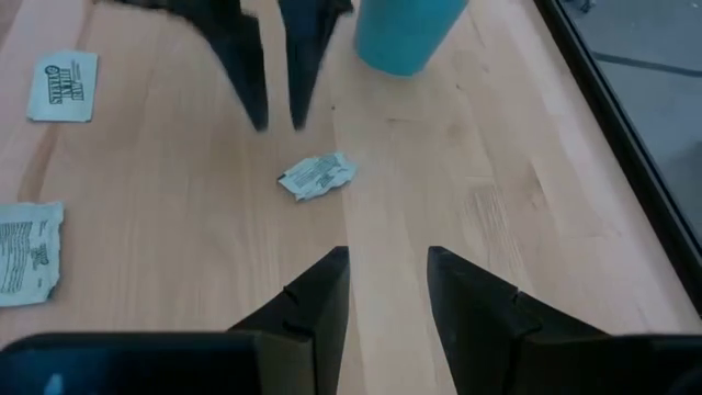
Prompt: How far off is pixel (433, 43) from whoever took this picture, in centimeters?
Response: ~30.5cm

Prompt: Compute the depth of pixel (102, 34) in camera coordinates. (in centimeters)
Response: ~27.3cm

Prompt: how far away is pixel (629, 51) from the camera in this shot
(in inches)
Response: ~87.2in

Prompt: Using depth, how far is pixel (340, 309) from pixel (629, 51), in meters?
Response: ~2.922m

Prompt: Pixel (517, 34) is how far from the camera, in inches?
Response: ~16.7in

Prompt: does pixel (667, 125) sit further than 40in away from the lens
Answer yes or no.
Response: Yes

